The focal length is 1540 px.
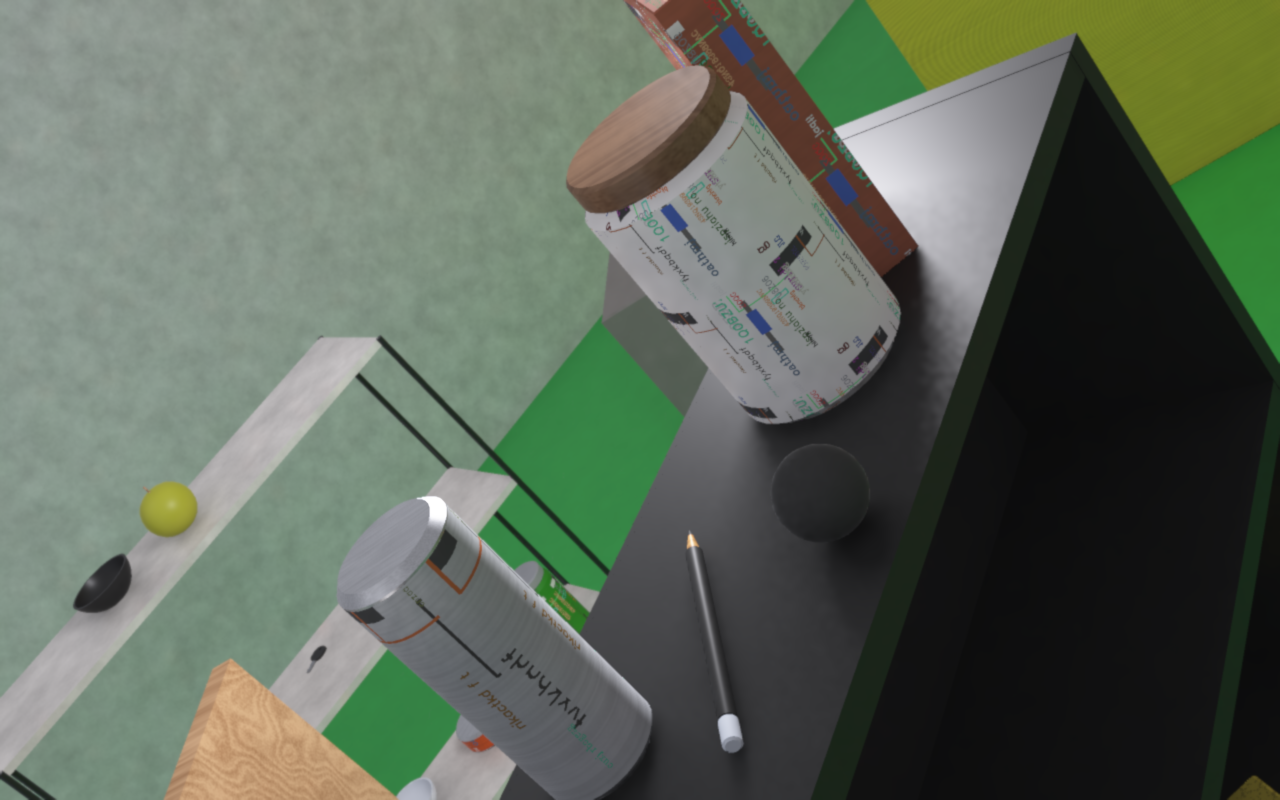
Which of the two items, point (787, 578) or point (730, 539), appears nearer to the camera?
point (787, 578)

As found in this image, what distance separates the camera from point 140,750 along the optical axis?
12.258 feet

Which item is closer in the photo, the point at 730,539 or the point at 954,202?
the point at 730,539

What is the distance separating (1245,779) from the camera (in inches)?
40.59

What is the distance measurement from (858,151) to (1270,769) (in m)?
0.51

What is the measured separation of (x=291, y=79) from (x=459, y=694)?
354.1 centimetres

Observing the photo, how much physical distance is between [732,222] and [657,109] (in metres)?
0.06

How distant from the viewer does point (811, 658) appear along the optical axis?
58.6 cm

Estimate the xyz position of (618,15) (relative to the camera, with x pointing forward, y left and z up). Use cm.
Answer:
(444.0, 6.2, 110.6)

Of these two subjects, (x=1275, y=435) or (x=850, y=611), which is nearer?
(x=850, y=611)

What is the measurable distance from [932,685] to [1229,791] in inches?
11.36

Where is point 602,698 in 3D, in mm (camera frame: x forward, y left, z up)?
(592, 14, -114)

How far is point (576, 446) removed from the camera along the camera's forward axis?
395.4 centimetres

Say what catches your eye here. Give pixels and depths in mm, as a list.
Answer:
- can (494, 650): 564 mm

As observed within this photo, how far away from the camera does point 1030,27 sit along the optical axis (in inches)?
115.32

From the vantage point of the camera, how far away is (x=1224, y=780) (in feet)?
3.41

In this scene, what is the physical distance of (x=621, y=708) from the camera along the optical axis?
1.965ft

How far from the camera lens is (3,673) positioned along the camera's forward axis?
3553mm
